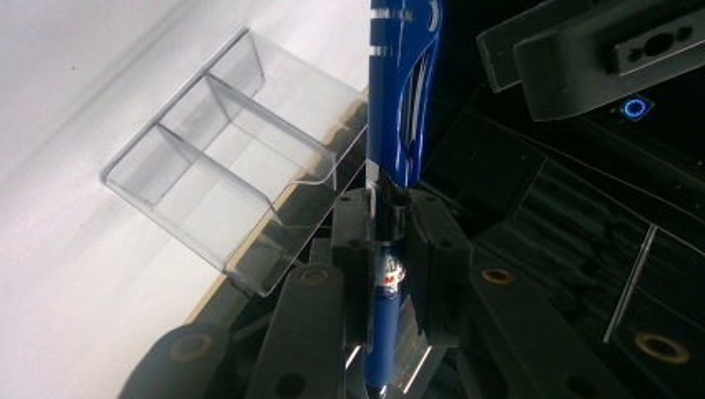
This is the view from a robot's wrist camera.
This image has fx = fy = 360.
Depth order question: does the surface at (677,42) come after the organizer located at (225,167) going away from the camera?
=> nope
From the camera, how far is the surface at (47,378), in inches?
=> Depth: 9.9 inches.
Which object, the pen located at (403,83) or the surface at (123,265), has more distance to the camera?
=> The surface at (123,265) lies farther out.
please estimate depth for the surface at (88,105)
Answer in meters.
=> 0.165 meters from the camera.
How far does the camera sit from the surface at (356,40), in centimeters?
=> 38.6 centimeters or so.
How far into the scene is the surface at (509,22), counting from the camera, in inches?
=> It's roughly 5.2 inches from the lens.
